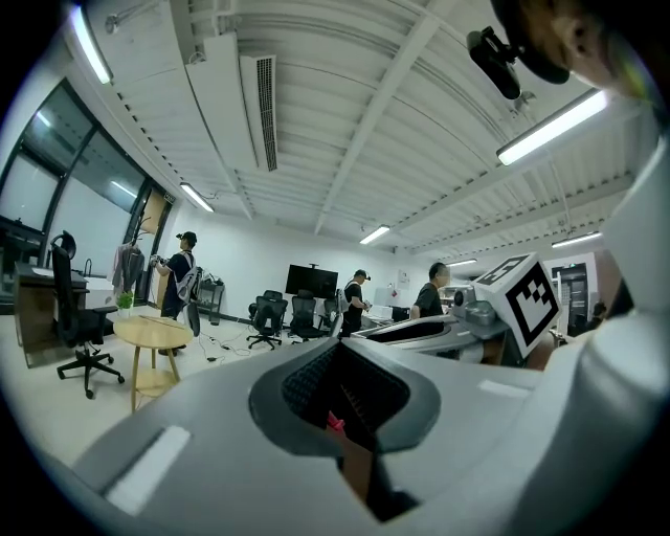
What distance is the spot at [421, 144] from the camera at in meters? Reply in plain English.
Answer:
The depth is 1.49 meters.
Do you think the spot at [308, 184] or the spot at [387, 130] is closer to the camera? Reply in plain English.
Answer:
The spot at [387, 130] is in front.
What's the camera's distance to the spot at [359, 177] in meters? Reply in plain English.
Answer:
The depth is 2.20 meters.
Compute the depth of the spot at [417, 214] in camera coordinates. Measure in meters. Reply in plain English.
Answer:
Maybe 2.70 meters.
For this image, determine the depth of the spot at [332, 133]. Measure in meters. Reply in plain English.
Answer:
Depth: 1.64 meters.
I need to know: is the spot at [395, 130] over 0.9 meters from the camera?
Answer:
Yes.
